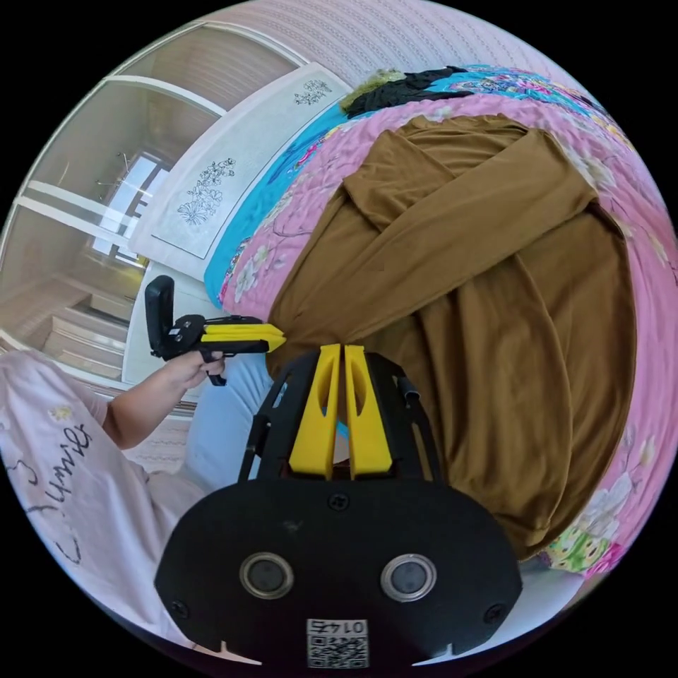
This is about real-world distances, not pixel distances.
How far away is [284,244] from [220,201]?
79.8 centimetres

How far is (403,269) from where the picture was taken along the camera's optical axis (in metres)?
0.19

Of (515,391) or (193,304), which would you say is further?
(193,304)

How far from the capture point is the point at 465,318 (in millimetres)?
143

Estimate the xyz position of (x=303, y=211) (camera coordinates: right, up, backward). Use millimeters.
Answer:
(-78, 287, -366)

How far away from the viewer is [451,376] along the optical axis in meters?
0.14

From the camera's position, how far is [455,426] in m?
0.13

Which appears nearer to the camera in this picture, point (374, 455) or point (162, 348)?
point (374, 455)

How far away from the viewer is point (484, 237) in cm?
14.0

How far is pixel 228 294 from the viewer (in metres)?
0.54

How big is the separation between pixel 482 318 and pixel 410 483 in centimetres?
14.3

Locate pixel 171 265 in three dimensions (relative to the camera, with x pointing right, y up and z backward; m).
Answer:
(-0.829, 0.395, -0.721)

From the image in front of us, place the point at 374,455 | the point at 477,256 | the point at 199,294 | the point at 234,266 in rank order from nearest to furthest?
the point at 374,455, the point at 477,256, the point at 234,266, the point at 199,294

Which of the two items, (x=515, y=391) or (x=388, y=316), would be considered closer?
(x=515, y=391)

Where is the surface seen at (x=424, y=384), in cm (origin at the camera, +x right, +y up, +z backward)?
(7.2, -3.3, -15.8)

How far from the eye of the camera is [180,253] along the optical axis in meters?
0.73

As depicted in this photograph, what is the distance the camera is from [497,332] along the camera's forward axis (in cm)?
12.5

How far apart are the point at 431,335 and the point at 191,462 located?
1.390 ft

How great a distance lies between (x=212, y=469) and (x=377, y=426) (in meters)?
0.33

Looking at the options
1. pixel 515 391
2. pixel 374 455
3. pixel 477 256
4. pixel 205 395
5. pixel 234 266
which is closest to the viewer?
pixel 374 455

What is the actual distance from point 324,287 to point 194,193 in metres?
1.03

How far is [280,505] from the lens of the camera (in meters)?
0.04

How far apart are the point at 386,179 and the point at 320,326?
25.7 cm
